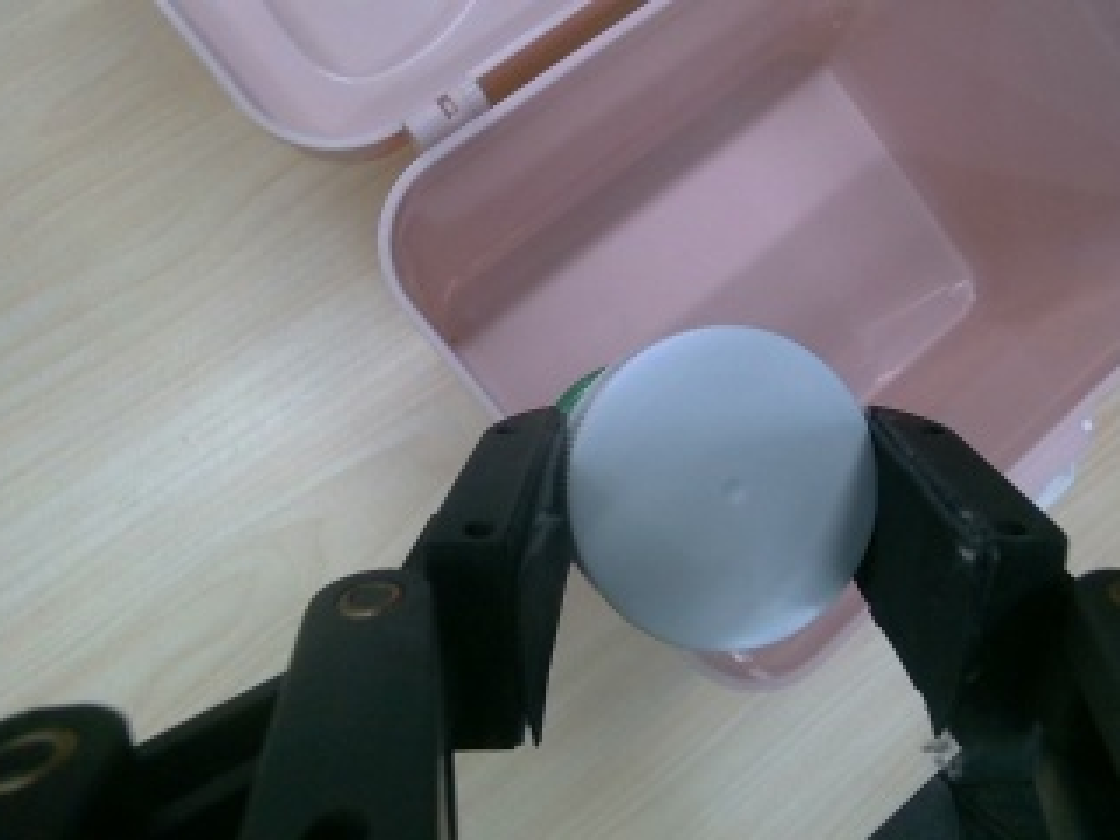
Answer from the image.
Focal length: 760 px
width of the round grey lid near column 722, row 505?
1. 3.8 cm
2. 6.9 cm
1
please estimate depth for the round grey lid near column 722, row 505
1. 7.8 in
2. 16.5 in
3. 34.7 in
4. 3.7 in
4
